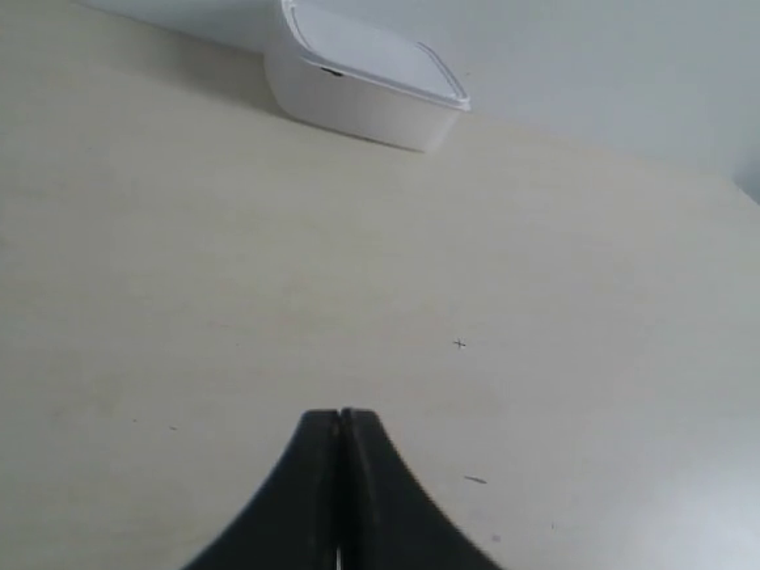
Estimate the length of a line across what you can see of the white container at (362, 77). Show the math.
Real span ≈ 19.5 cm
Edges: (265, 47), (460, 116)
Span in pixels = √((460 - 265)² + (116 - 47)²) = 207 px
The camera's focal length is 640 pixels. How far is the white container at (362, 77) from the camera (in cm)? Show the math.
Distance = focal length × real span / span in pixels = 640 × 19.5 / 207 = 60.3 cm
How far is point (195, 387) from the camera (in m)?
0.324
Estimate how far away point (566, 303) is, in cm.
53.2
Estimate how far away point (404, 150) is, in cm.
62.7
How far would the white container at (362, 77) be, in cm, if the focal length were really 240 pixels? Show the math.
Distance = focal length × real span / span in pixels = 240 × 19.5 / 207 = 22.6 cm
